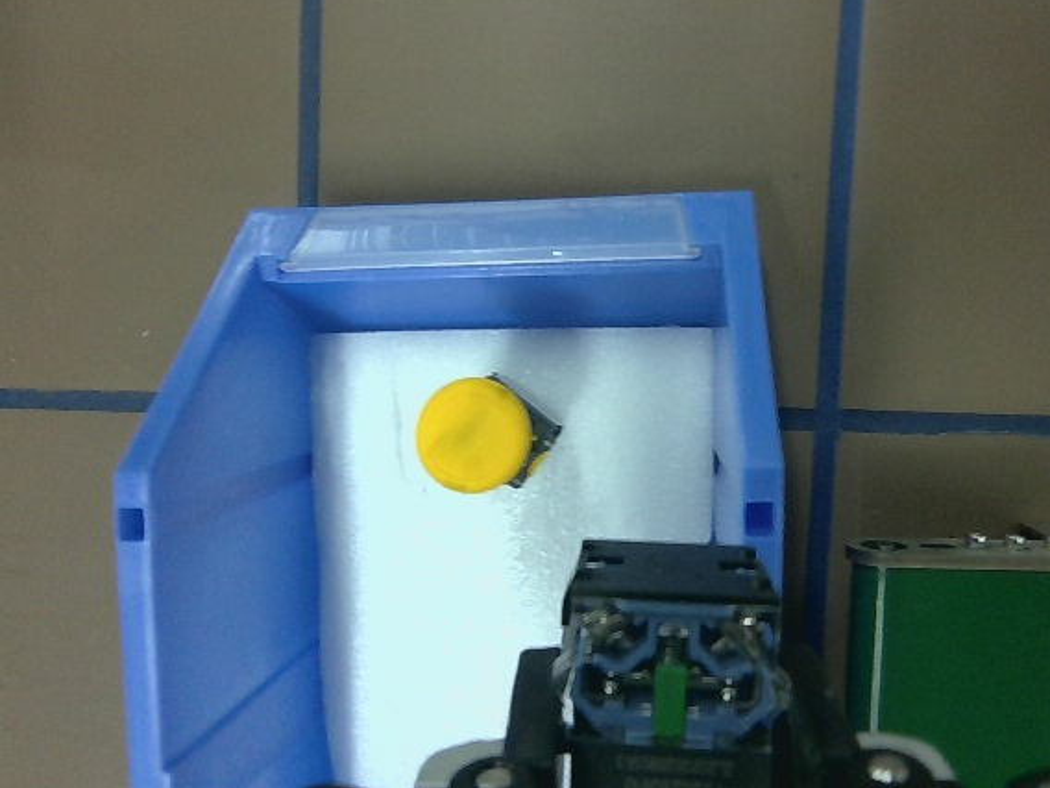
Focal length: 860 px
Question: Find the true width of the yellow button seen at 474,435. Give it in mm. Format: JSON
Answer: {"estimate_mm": 38}

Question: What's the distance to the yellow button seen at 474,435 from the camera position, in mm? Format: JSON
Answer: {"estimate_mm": 279}

